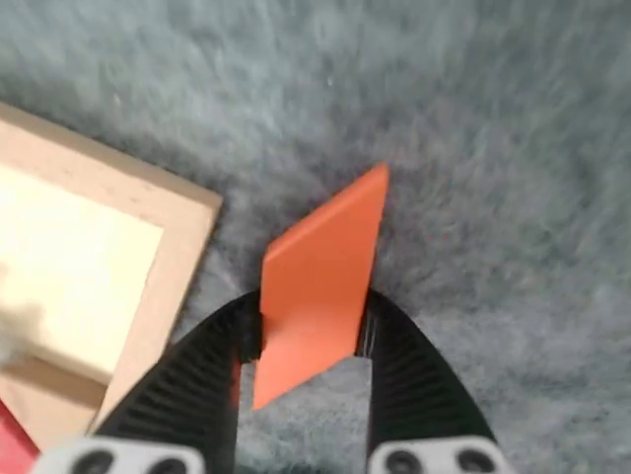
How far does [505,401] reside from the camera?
13.1 centimetres

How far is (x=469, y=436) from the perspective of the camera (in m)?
0.078

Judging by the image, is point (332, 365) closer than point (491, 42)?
No

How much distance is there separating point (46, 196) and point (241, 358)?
2.32 inches

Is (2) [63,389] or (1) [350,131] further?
(2) [63,389]

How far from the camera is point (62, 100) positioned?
0.096 metres

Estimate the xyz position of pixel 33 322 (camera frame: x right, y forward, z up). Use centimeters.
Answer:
(-7.8, 11.9, -2.3)

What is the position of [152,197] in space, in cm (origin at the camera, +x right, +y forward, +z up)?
(-3.7, 9.7, 0.9)

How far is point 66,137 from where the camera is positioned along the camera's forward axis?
95mm

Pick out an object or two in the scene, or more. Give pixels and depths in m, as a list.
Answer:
- orange parallelogram [320, 267]: 0.102 m

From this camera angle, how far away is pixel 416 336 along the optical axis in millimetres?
101

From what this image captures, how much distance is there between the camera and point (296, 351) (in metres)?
0.115

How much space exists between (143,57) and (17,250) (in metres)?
0.058

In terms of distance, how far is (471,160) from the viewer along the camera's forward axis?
100 mm

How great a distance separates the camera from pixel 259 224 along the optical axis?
0.351 ft

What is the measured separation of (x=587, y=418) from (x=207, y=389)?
0.114m

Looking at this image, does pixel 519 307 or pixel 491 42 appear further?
pixel 519 307
